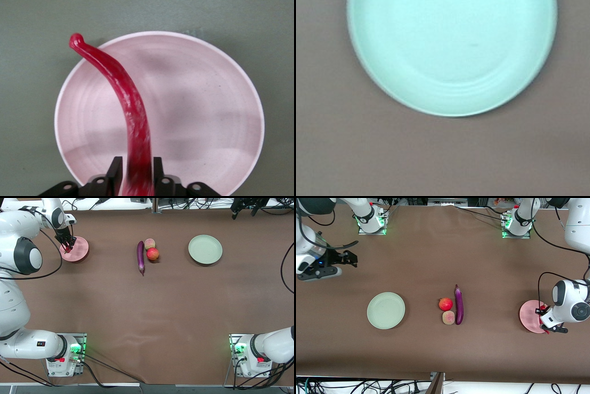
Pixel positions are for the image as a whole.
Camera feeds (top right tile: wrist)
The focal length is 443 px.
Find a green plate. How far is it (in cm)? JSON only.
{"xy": [453, 9], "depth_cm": 50.3}
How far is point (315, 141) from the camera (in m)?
0.56
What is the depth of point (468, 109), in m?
0.52
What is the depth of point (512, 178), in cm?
55.6
